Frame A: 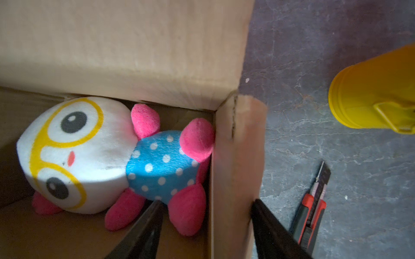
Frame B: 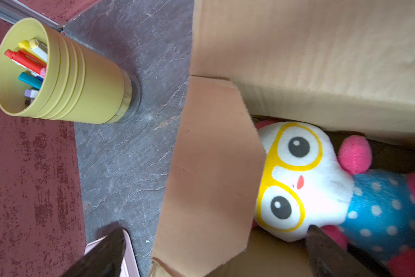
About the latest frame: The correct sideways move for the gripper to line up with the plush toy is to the right.
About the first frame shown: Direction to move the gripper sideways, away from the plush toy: right.
